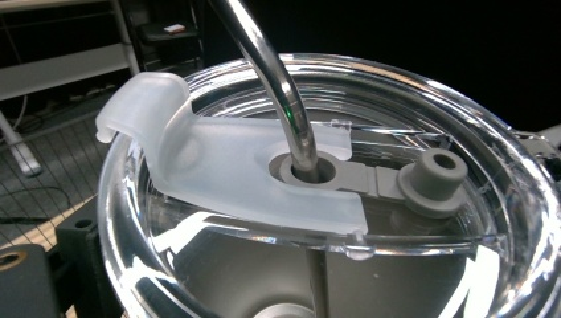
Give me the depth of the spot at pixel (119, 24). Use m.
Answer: Looks like 1.80m.
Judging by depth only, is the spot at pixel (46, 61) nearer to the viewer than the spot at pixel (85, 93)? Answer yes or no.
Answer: Yes
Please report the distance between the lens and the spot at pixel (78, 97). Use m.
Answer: Maybe 2.07m.
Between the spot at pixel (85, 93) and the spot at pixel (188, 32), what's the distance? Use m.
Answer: I get 0.89m.
